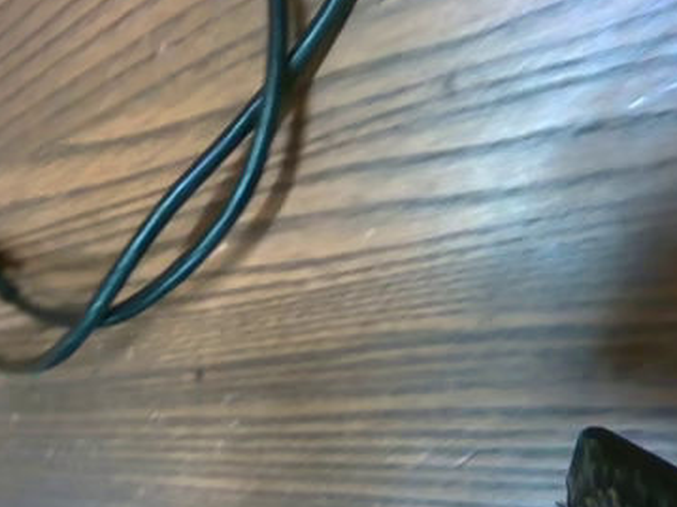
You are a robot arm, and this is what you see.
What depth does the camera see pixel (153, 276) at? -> roughly 169 mm
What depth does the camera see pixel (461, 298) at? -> roughly 134 mm
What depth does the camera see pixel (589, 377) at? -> roughly 126 mm
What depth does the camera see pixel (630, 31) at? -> roughly 116 mm
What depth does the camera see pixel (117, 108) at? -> roughly 168 mm
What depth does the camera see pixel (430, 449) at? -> roughly 141 mm
